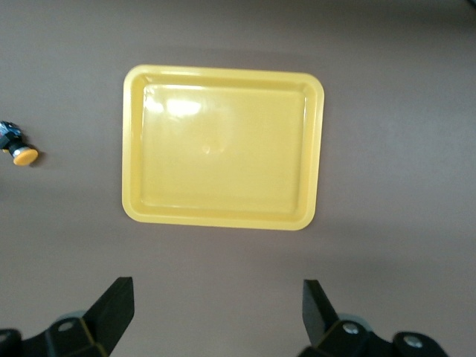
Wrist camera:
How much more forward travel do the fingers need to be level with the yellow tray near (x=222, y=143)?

362 mm

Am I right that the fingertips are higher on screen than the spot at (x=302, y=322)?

yes

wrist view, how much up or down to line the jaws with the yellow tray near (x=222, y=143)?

up by 83 mm

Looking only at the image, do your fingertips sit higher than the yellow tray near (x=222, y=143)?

no

